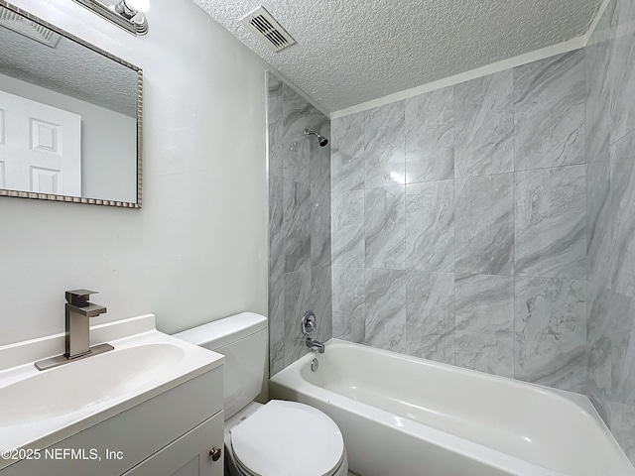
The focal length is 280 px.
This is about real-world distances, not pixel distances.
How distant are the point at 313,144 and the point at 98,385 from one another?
5.96 ft

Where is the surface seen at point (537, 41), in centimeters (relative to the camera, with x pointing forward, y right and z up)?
(153, 120, 107)

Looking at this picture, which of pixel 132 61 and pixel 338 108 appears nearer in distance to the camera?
pixel 132 61

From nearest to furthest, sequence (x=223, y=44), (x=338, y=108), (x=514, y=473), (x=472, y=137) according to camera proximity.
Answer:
(x=514, y=473)
(x=223, y=44)
(x=472, y=137)
(x=338, y=108)

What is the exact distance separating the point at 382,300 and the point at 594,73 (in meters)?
1.73

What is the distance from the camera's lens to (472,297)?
5.89ft

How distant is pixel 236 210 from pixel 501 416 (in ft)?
6.44

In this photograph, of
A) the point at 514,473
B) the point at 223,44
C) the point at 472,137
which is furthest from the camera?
the point at 472,137

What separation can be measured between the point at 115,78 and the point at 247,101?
685 millimetres

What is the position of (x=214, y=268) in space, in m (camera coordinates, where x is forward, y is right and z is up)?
(1.38, -0.50, -0.15)

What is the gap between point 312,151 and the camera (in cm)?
210

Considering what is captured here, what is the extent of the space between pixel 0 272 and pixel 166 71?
92cm

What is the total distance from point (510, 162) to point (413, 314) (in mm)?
1159

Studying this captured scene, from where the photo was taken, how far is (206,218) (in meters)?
1.34

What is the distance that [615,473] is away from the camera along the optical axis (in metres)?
1.07

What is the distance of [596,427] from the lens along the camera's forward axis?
1310 mm

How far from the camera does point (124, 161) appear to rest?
102 cm

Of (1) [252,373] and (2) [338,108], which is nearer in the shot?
(1) [252,373]

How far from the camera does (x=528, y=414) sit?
1602mm

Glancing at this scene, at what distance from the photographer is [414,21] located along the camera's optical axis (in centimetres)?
137

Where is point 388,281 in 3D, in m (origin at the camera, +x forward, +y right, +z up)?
(2.11, 0.53, -0.32)

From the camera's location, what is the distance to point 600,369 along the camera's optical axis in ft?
4.33

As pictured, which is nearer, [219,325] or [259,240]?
[219,325]
